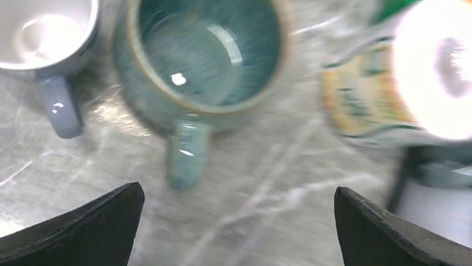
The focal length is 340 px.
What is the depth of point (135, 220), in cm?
14.2
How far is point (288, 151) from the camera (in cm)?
29.3
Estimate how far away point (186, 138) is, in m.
0.193
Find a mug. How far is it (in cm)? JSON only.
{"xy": [202, 36], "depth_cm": 26.9}
